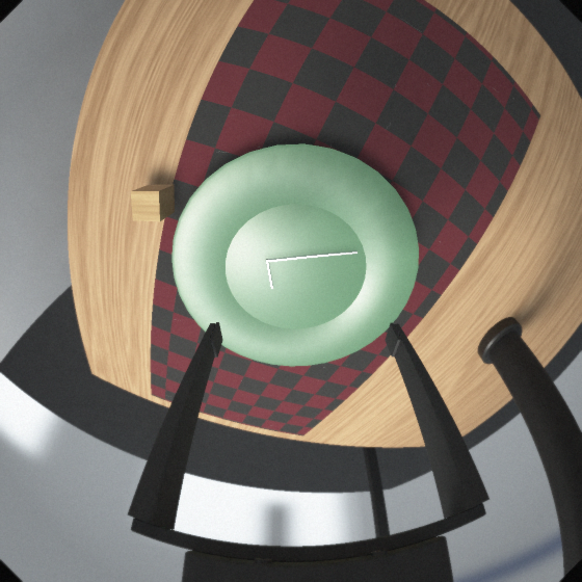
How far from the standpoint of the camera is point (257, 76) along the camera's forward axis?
142 millimetres

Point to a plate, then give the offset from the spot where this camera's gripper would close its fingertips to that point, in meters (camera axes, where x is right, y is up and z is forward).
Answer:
(294, 222), offset (-0.006, 0.085, 0.063)

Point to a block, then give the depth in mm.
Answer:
(153, 203), 171 mm

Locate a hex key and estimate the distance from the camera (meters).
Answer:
(301, 257), 0.225 meters

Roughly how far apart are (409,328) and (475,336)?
0.439 ft

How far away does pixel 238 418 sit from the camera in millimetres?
405

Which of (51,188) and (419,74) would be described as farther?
(51,188)

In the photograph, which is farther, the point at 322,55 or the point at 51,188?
the point at 51,188

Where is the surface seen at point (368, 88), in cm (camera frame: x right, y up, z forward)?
(6.3, 16.5, 14.6)

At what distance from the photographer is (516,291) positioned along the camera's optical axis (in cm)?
25.4

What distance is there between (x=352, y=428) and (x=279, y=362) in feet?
0.91

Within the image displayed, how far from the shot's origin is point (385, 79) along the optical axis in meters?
0.14

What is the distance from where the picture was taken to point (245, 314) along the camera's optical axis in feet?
0.86

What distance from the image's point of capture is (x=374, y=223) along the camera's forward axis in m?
0.20

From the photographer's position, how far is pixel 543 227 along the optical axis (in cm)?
19.8

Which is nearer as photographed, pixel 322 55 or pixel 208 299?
pixel 322 55

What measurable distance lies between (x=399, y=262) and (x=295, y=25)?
0.24 metres

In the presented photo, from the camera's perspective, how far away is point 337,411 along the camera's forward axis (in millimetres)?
389

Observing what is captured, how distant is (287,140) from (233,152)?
0.05 meters

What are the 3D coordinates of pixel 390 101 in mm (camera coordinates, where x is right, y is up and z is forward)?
(83, 158, 151)
